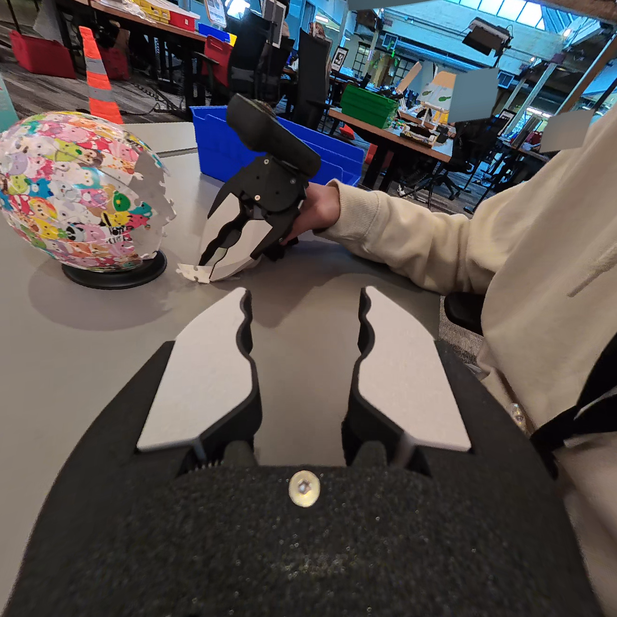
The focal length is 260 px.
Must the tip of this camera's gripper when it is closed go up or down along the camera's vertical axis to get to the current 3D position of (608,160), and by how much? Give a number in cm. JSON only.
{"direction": "up", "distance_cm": 11.3}

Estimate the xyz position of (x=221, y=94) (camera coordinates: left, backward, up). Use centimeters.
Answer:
(82.0, -244.3, 201.8)

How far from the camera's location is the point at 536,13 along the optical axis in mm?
4766

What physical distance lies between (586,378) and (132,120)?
3.604 meters

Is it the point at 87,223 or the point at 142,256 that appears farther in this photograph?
the point at 142,256

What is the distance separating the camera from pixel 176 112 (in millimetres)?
3040

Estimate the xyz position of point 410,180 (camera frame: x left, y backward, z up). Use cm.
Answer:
(-122.1, -310.7, 153.7)

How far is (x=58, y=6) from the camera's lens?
76.49 inches

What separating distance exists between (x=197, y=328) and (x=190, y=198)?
1.332 ft

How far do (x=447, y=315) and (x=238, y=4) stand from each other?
4.738 metres

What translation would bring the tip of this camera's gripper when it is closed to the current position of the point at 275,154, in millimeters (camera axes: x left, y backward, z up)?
(28, -89, 128)

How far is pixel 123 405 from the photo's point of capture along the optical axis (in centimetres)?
6.8

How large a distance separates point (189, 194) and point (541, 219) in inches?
18.63

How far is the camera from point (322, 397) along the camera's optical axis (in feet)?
0.756

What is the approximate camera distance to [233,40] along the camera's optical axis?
266.6cm

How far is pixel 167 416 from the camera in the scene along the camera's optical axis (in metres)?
0.066

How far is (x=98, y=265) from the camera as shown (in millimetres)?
222

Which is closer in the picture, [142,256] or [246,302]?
[246,302]

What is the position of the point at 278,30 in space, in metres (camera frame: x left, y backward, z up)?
(0.293, -2.552, 2.745)

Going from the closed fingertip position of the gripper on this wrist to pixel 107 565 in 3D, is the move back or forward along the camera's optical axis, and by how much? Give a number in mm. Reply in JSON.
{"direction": "back", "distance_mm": 103}

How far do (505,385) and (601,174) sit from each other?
0.673 ft

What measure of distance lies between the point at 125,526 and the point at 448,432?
6.8 centimetres

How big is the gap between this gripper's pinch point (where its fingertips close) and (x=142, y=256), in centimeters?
18.1

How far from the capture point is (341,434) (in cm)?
21.1

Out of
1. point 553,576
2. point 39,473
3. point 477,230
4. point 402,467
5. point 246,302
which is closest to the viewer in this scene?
point 553,576

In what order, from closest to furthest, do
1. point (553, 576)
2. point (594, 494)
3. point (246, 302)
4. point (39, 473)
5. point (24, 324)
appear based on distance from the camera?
point (553, 576) < point (246, 302) < point (39, 473) < point (594, 494) < point (24, 324)

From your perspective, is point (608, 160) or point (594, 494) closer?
point (594, 494)
